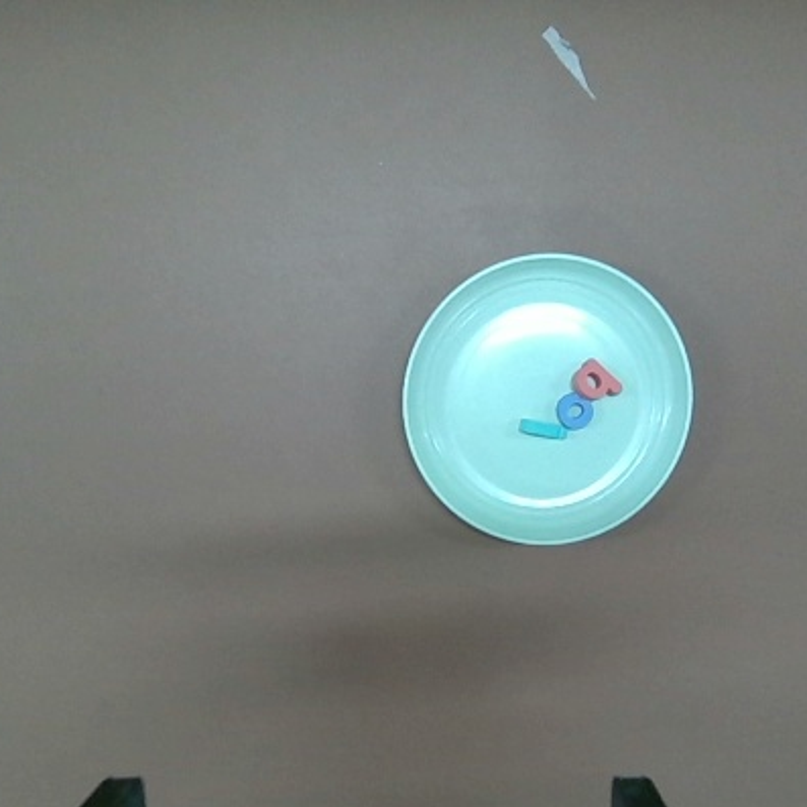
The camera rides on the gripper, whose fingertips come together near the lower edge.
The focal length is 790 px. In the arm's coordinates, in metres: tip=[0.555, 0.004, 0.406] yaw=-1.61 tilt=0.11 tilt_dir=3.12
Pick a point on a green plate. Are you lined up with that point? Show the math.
Green plate: at (499, 354)
Where the gripper would land: (415, 472)
Offset right in the picture ≈ 0.061 m
Offset up in the picture ≈ 0.082 m
Picture right, in the arm's axes = (cos(yaw), sin(yaw)) = (cos(-1.61), sin(-1.61)) = (-0.039, -0.999)
Picture up, in the arm's axes = (-sin(yaw), cos(yaw)) = (0.999, -0.039)
Move = offset right × picture right + offset up × picture up = 0.061 × (-0.039, -0.999) + 0.082 × (0.999, -0.039) = (0.080, -0.064) m
Target = tip + move = (0.555, 0.004) + (0.080, -0.064) = (0.635, -0.060) m
Length of the move = √(0.080² + (-0.064)²) = 0.102 m
Lined up (within 0.02 m)? 0.102 ≥ 0.02, so no
